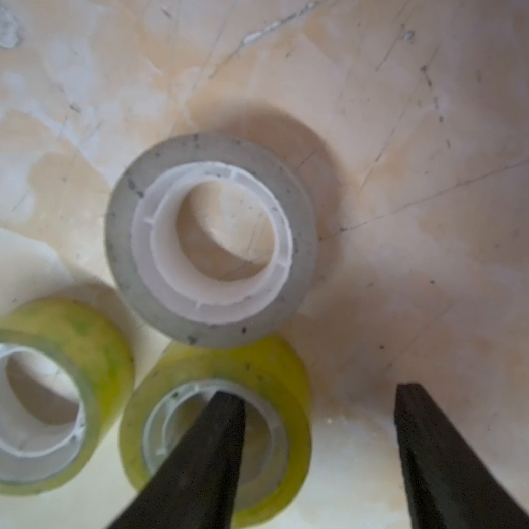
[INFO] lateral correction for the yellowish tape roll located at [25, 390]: left
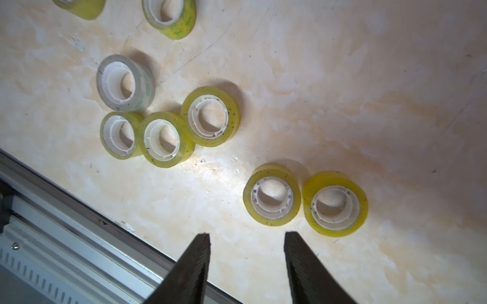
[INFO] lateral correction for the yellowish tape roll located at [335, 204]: right
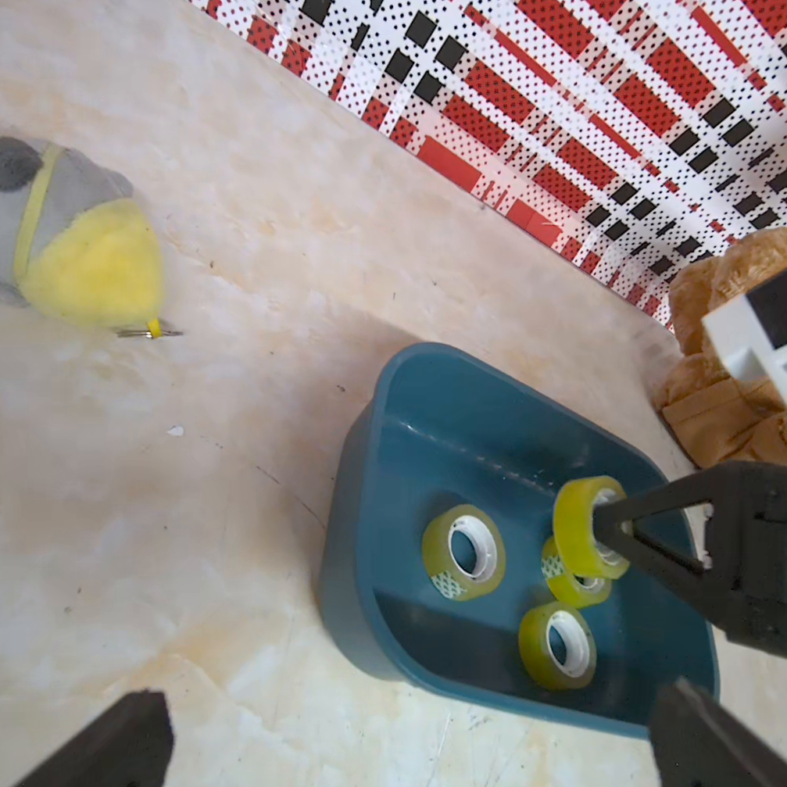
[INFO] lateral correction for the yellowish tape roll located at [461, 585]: right
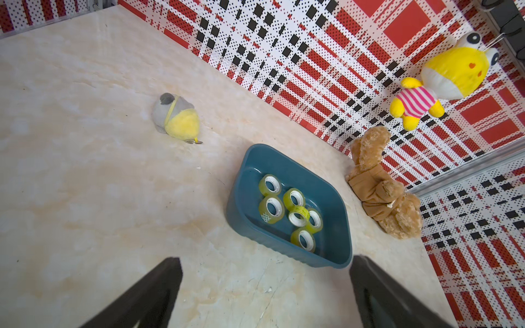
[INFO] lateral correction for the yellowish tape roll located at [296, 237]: right
